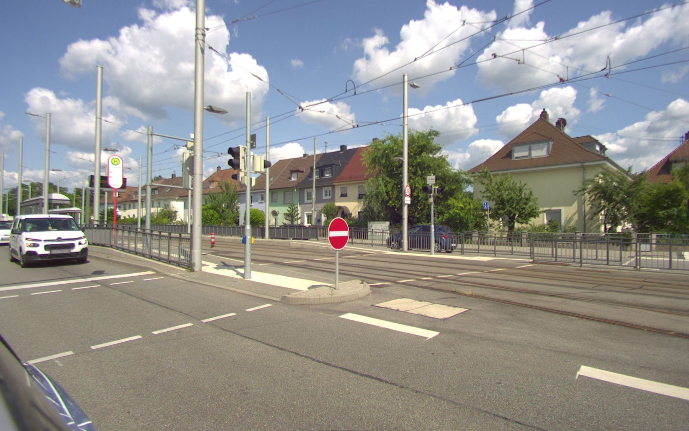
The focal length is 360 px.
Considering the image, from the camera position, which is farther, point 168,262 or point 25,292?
point 168,262

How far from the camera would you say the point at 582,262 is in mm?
13070

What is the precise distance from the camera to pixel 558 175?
2803 cm

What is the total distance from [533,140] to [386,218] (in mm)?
13726

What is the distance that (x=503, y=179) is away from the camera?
26.5 meters

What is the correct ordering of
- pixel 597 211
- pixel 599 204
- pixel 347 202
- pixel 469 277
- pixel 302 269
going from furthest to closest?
pixel 347 202 → pixel 597 211 → pixel 599 204 → pixel 302 269 → pixel 469 277

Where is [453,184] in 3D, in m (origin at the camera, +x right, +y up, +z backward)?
(9.50, 2.41, -29.73)

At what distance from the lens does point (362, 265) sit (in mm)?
12064

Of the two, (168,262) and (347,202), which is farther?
(347,202)

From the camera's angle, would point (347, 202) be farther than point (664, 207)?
Yes

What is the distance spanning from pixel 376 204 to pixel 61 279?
25438 millimetres

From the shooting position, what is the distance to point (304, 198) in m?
45.7

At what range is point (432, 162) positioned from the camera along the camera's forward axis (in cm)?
3047

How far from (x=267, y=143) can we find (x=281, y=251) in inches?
394

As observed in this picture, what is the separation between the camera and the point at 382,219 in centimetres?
3395

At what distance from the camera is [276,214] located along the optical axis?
160 feet

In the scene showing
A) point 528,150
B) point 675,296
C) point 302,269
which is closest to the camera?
point 675,296

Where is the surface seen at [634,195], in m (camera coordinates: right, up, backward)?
(18.72, 1.18, -22.72)

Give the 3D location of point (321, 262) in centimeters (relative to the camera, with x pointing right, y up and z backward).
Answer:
(-64, -170, -1310)

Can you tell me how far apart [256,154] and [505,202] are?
22.4 meters

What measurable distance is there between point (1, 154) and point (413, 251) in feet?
158

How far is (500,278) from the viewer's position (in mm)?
9021

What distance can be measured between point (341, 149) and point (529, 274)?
3958cm
